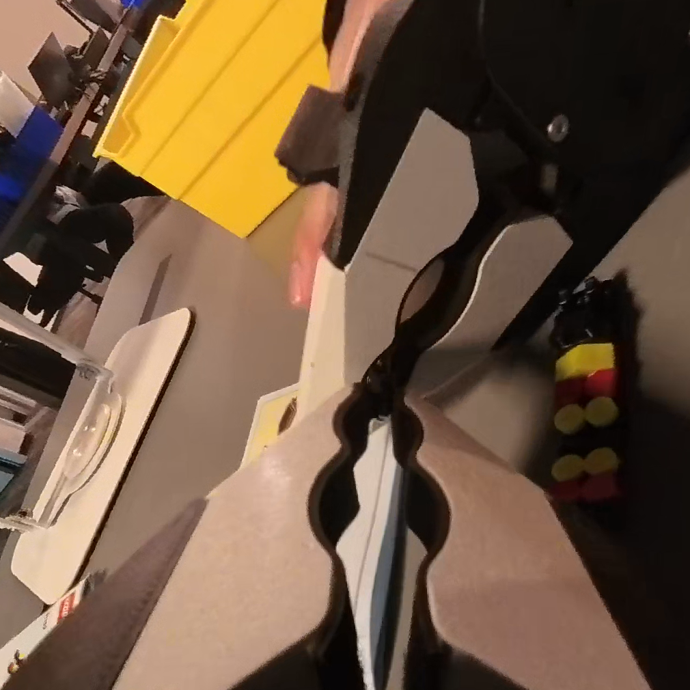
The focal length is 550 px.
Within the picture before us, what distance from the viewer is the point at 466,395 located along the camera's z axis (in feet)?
0.607

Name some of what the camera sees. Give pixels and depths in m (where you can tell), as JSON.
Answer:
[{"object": "clear glass container", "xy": [93, 425]}, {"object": "yellow bin", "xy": [270, 27], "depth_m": 0.322}]

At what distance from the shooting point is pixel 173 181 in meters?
0.389

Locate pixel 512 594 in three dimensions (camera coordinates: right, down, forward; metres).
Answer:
(0.023, 0.035, 0.071)

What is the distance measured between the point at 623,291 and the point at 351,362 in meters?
0.083

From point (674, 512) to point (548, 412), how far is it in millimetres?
47

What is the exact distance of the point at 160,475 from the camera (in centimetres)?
33.1

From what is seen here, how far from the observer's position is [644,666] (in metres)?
0.059

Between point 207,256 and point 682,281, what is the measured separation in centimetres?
39.1

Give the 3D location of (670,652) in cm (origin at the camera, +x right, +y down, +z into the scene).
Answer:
(4.1, 3.9, 6.1)

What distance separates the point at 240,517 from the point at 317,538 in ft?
0.046

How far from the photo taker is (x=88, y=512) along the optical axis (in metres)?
0.379

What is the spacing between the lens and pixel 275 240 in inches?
15.17

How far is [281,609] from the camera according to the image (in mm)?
70

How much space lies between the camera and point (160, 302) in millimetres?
515
